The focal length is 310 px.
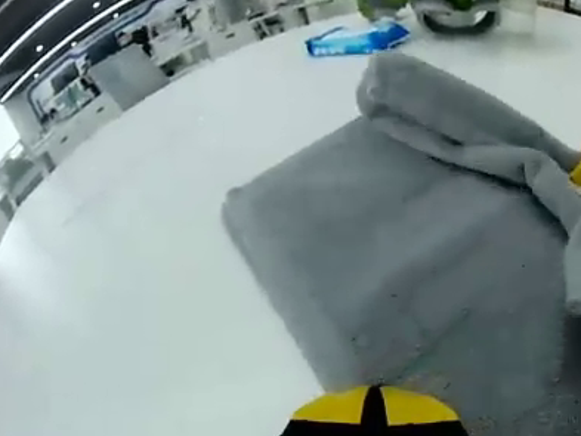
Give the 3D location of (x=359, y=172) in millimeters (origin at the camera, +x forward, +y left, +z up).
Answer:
(196, -43, 30)

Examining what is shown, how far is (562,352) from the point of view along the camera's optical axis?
79mm

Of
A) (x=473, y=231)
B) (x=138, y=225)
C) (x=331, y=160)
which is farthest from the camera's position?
(x=138, y=225)

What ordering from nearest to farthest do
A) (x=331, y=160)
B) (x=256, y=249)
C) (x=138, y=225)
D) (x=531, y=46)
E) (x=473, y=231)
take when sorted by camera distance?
(x=473, y=231) < (x=256, y=249) < (x=331, y=160) < (x=138, y=225) < (x=531, y=46)

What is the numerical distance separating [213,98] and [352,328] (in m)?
0.507

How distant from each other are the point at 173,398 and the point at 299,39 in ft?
2.732

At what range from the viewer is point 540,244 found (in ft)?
0.380

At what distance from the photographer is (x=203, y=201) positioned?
0.267m

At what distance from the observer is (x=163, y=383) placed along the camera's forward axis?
0.494 feet

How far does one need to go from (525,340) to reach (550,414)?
3.3 cm

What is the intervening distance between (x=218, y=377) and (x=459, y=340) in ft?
0.383

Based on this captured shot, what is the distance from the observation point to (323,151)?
0.747 feet

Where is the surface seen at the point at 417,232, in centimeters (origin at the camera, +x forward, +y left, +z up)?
(14.9, -6.4, -0.7)

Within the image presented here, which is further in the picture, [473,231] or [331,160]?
[331,160]

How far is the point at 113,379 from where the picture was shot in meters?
0.165

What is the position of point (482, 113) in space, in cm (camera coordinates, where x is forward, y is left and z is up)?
(15.9, -11.3, 6.9)

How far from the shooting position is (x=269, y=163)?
0.894 ft

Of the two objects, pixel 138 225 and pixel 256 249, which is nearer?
pixel 256 249

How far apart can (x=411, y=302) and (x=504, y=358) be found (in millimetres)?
48

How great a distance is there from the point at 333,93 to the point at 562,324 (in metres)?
0.336

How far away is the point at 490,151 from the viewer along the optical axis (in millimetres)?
157

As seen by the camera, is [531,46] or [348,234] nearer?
[348,234]

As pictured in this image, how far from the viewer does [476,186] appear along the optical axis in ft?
0.508
